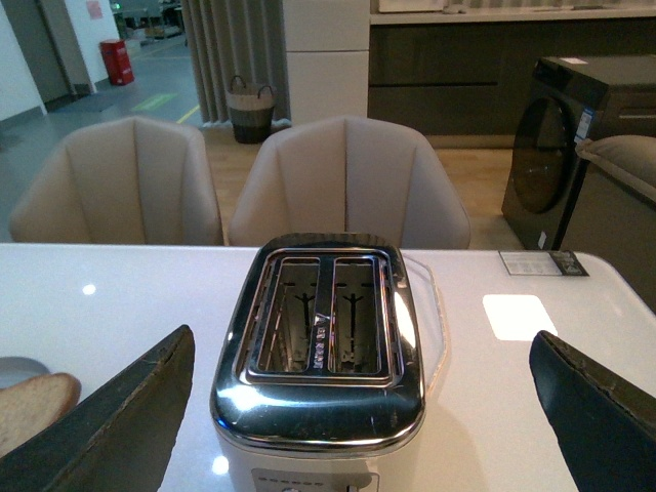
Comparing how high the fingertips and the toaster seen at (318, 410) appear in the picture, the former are higher.
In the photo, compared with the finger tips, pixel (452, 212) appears higher.
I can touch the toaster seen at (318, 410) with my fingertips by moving 0.01 m left, 0.15 m down and 0.10 m forward.
